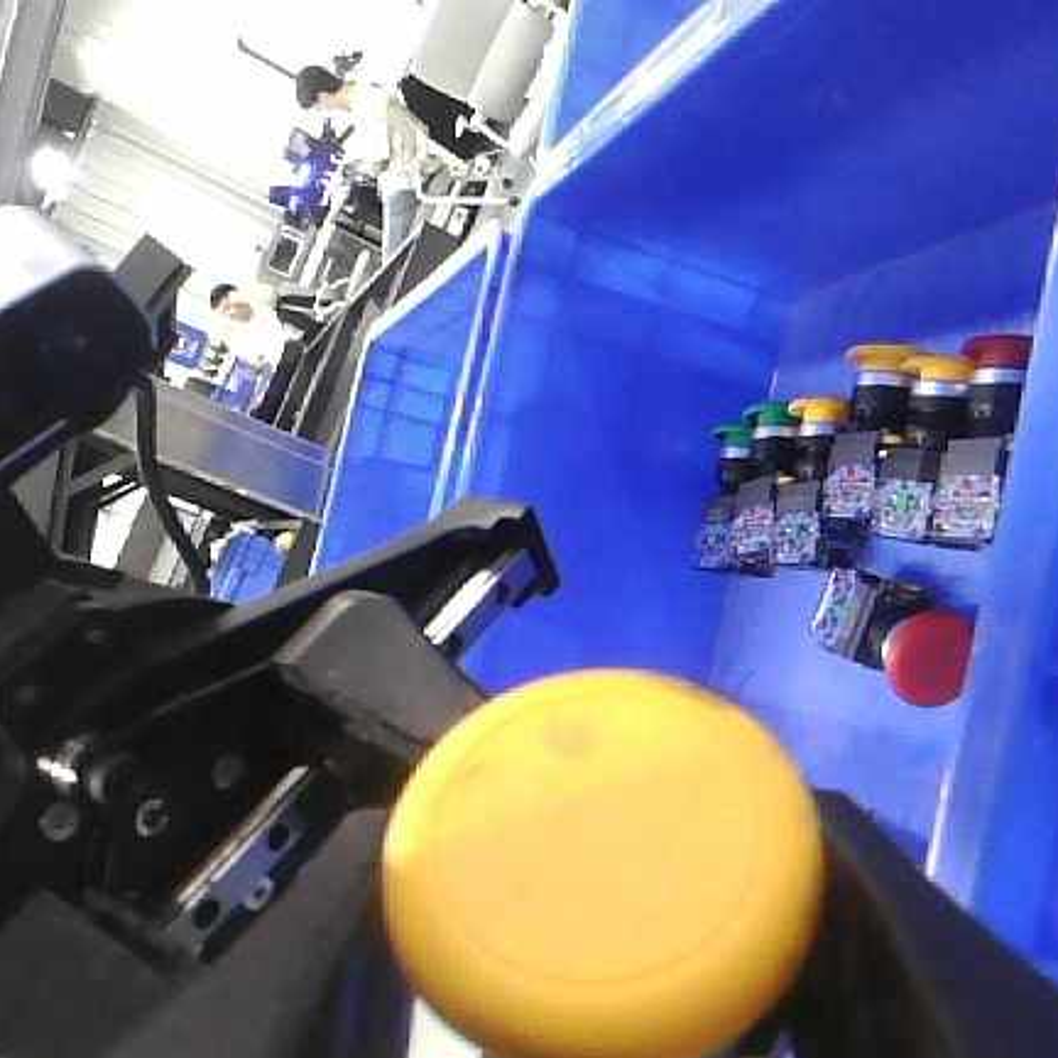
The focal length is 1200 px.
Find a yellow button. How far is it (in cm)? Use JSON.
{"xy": [601, 875], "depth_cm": 9.1}
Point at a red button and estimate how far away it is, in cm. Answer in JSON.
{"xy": [929, 647], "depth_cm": 42.5}
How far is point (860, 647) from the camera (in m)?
0.463
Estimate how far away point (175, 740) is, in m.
0.167
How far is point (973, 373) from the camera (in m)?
0.420
